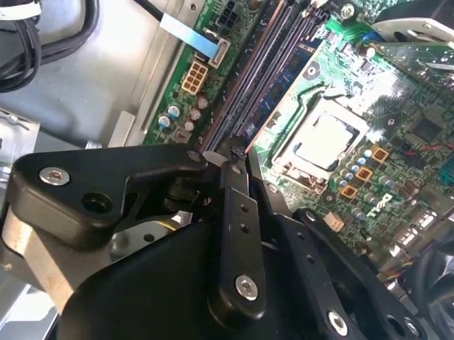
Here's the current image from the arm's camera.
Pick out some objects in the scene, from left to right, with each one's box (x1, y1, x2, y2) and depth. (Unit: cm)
1. black cable: [0, 0, 100, 91], 17.9 cm
2. black cable: [0, 21, 33, 92], 16.3 cm
3. black cable: [10, 20, 42, 91], 16.1 cm
4. green computer motherboard: [144, 0, 454, 252], 23.5 cm
5. blue RAM stick: [239, 36, 322, 150], 17.8 cm
6. black cable: [412, 249, 436, 315], 20.3 cm

